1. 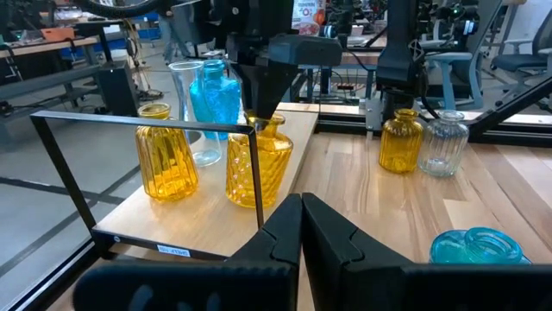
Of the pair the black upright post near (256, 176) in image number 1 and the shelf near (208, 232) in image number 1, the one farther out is the shelf.
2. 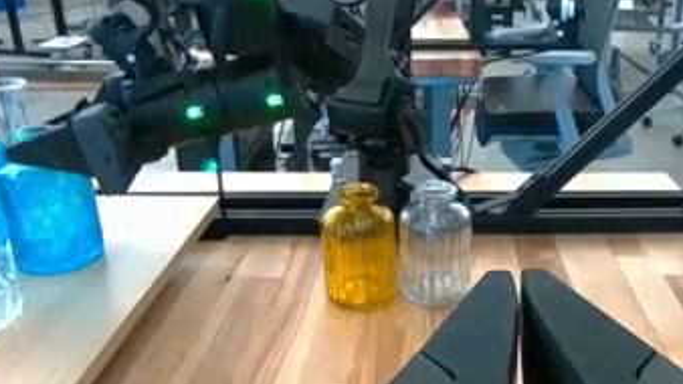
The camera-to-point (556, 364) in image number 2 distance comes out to 7.4 cm.
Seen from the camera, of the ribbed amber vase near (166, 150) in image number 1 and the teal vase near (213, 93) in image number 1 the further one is the teal vase.
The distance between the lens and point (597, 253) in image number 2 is 61.4 cm.
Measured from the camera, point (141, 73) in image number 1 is 454.2 cm away.
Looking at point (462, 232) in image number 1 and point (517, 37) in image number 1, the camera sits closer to point (462, 232) in image number 1.
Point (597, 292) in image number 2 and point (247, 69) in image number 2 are 34.5 cm apart.
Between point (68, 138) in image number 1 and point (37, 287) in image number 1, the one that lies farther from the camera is point (68, 138) in image number 1.
